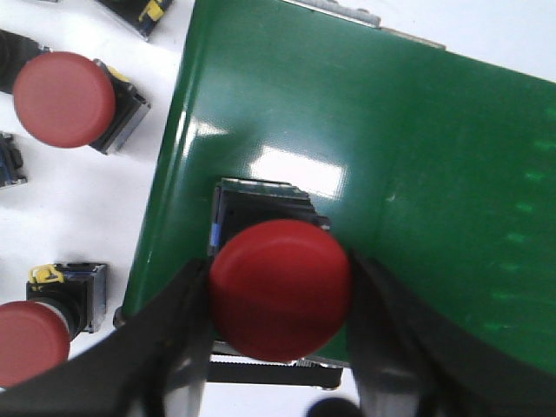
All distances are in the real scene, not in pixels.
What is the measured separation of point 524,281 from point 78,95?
0.709ft

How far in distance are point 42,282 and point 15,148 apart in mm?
79

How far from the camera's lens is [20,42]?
203mm

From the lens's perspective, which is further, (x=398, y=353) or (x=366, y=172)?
(x=366, y=172)

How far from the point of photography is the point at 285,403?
0.272 m

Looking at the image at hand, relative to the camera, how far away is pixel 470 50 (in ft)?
0.859

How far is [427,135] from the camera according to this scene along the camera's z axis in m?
0.194

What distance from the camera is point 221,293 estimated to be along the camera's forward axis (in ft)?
0.367

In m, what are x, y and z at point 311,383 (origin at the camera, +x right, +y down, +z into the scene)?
(0.017, 0.101, 0.223)

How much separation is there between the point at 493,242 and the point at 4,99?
26.7 cm

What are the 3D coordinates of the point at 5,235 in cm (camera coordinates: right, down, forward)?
(-15.5, 2.6, 24.4)

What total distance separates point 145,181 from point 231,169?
0.282 ft

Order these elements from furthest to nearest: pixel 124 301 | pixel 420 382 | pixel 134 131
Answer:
1. pixel 134 131
2. pixel 124 301
3. pixel 420 382

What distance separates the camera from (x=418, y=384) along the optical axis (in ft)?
0.244

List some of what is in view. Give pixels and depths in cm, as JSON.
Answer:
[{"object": "red button", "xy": [280, 289], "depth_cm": 11.2}, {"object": "green conveyor belt", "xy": [417, 174], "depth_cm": 19.5}]

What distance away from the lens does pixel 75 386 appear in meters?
0.061

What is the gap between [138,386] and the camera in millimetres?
62
